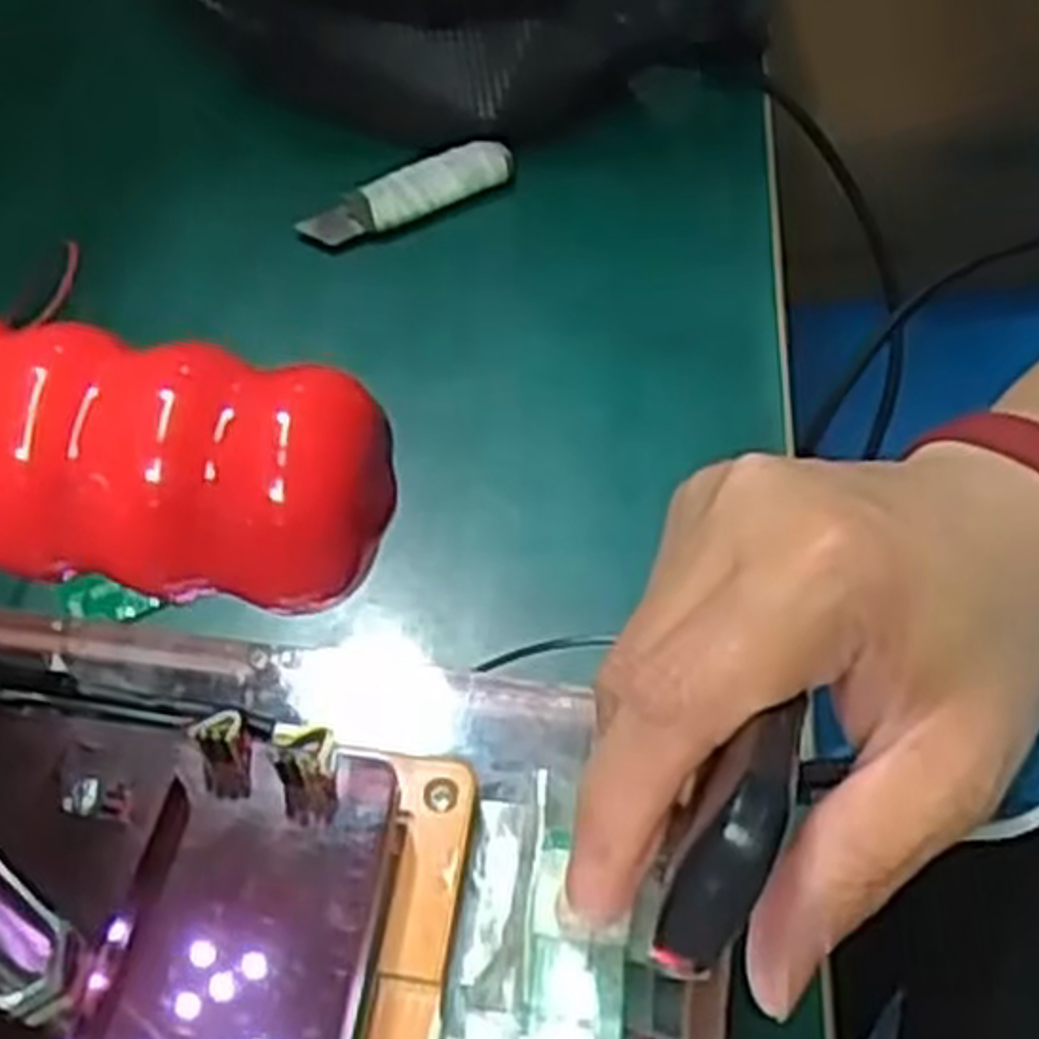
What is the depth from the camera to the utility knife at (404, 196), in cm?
54.2
